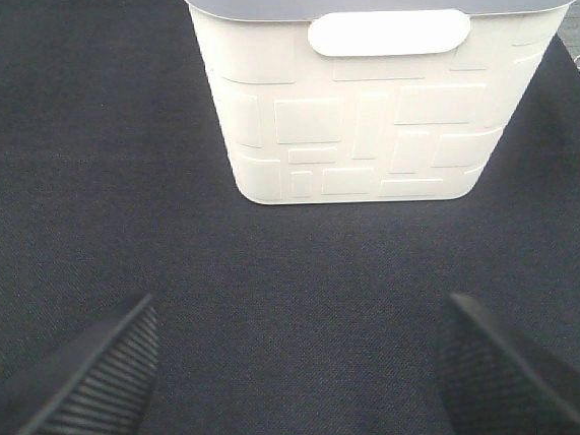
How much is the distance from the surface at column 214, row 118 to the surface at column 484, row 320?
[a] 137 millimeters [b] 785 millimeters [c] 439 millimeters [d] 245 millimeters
c
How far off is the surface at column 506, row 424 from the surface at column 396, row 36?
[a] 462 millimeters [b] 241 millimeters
b
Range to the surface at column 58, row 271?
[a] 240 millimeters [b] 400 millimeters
b
